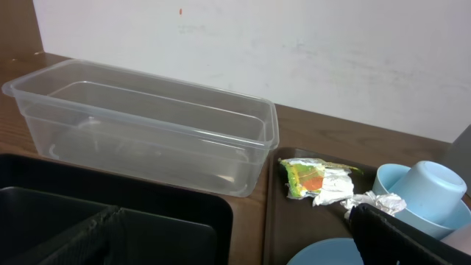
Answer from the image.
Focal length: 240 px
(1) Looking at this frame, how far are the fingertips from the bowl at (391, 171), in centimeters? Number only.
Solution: 36.4
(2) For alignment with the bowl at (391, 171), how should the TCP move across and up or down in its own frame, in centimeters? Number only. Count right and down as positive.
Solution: 23.9, 14.3
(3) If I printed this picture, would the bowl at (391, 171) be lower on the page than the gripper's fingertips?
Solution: no
